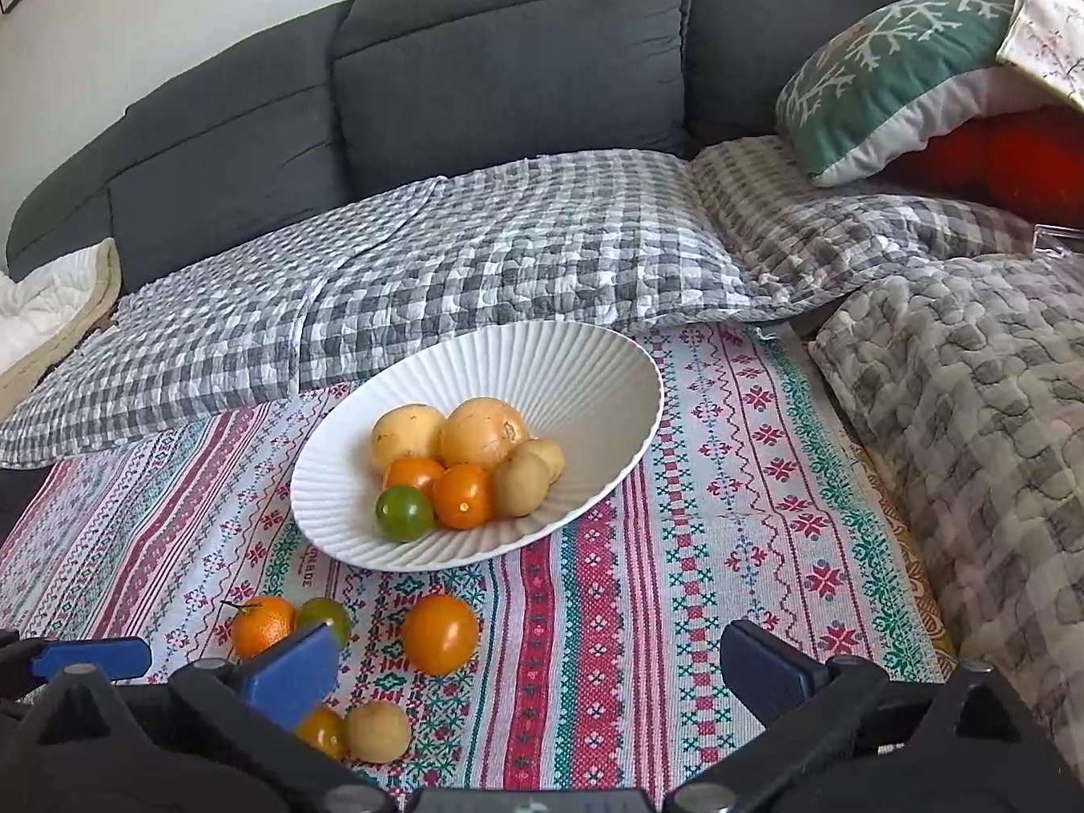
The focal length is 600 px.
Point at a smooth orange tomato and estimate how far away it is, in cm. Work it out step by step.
Pixel: (442, 632)
Edge pixels: (403, 626), (477, 644)
Size in the image = sqrt((477 - 403)**2 + (644 - 626)**2) = 76 px
Real size ~ 3.3 cm
Depth = focal length * real size / size in the image = 600 * 3.3 / 76 = 26.1 cm
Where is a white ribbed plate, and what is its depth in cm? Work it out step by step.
Pixel: (584, 386)
Edge pixels: (293, 513), (659, 378)
Size in the image = sqrt((659 - 293)**2 + (513 - 378)**2) = 390 px
Real size ~ 20.5 cm
Depth = focal length * real size / size in the image = 600 * 20.5 / 390 = 31.5 cm
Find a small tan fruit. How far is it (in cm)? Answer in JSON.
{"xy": [380, 734], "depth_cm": 21.3}
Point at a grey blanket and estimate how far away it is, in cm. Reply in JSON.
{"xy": [1007, 390], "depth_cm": 20.4}
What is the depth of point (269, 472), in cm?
40.5
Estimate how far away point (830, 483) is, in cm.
26.9
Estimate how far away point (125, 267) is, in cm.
98.3
